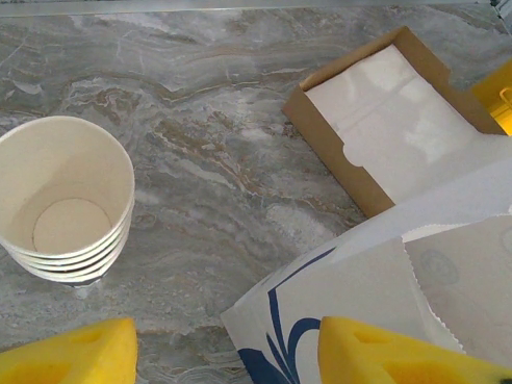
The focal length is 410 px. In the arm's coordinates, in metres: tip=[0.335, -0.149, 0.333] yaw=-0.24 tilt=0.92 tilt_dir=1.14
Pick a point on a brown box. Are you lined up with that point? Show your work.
Brown box: pixel (373, 200)
Going straight down, the gripper lands at: (146, 373)
Error right in the image: about 0.236 m
Error up in the image: about 0.178 m
Image right, in the arm's axes = (cos(yaw), sin(yaw)) = (cos(-0.24), sin(-0.24)) = (0.971, -0.238)
Image up, in the arm's axes = (-sin(yaw), cos(yaw)) = (0.238, 0.971)
Move = error right * image right + error up * image up = 0.236 * (0.971, -0.238) + 0.178 * (0.238, 0.971) = (0.272, 0.117) m
New position = tip + move = (0.335, -0.149) + (0.272, 0.117) = (0.607, -0.032) m
Length of the move = sqrt(0.272^2 + 0.117^2) = 0.296 m
Lined up (within 0.02 m)? 0.296 >= 0.02, so no
